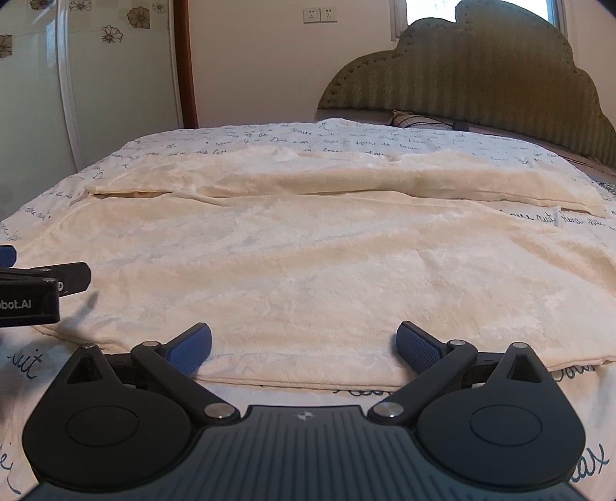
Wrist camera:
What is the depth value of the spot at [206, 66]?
122.9 cm.
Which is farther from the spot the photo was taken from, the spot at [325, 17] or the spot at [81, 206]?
The spot at [325, 17].
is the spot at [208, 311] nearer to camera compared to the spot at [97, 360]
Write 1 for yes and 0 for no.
0
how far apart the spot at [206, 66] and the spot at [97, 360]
166.2 cm.
